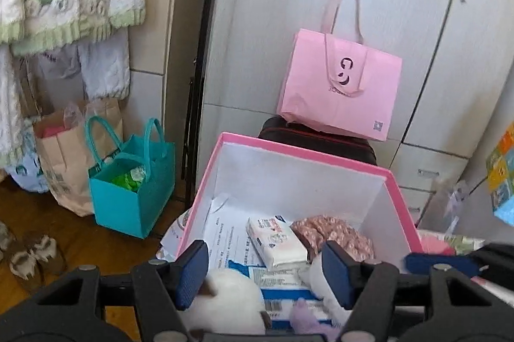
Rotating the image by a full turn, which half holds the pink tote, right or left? Right.
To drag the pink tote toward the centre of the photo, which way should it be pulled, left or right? Left.
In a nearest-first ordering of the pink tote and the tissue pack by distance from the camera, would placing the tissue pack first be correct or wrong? Correct.
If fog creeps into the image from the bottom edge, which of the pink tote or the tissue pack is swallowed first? The tissue pack.
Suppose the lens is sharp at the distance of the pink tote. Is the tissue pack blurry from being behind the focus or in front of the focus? In front of the focus.
